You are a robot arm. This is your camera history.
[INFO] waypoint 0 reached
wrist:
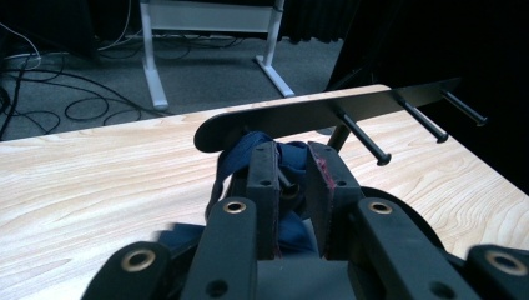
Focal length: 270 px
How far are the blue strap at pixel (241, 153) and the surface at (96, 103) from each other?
139.7 cm
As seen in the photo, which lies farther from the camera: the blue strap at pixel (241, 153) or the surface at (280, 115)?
The surface at (280, 115) is further away.
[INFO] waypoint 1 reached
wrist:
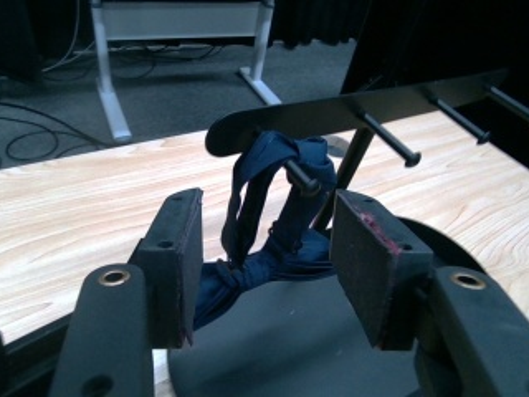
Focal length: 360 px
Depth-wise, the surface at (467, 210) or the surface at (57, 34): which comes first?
The surface at (467, 210) is closest.
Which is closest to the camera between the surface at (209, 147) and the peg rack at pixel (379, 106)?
The surface at (209, 147), by the look of it.
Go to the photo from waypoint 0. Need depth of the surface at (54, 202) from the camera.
Roughly 27.8 cm from the viewpoint.
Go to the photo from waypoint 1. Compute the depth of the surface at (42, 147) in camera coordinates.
Looks like 121.4 cm.
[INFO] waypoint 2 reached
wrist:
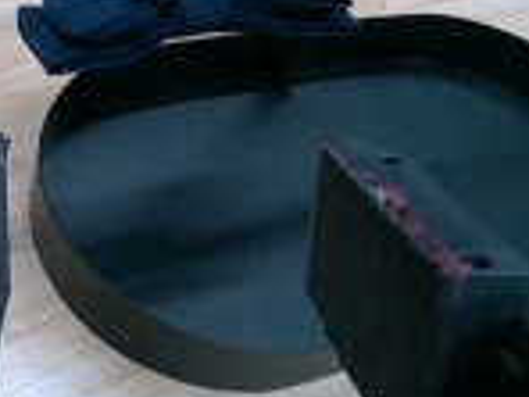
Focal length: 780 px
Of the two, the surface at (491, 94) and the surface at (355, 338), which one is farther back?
I'd go with the surface at (491, 94).
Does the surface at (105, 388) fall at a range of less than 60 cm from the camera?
Yes
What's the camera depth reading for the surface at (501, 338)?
7.9 cm.
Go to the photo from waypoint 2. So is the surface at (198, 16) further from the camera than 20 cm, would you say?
Yes
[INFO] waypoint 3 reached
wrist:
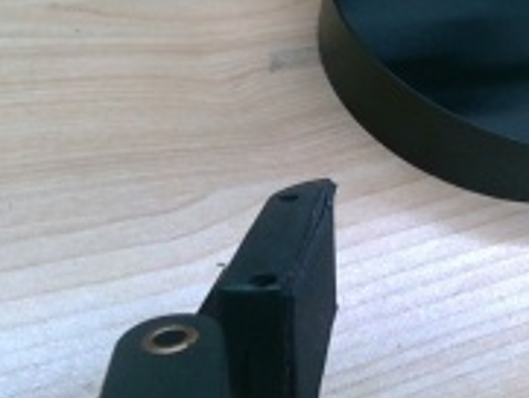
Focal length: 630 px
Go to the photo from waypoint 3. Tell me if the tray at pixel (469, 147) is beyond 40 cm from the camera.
No
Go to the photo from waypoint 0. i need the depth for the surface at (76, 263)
Around 24.4 cm.
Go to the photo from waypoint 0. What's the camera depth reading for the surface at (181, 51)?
167.9 cm or so.
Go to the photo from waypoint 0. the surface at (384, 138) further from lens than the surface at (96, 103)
No
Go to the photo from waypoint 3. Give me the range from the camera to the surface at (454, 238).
19.9 cm or so.
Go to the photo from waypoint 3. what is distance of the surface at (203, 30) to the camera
It's about 24.6 cm away.
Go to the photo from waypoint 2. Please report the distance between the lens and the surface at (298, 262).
That's 32.3 cm.
